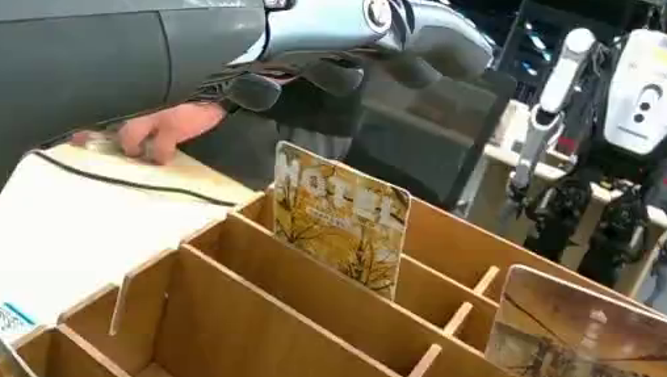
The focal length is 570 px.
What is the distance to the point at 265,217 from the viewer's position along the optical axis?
9.34 inches

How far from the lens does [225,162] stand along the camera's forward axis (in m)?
0.769

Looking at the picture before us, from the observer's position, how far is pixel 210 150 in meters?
0.774

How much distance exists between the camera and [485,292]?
208 mm
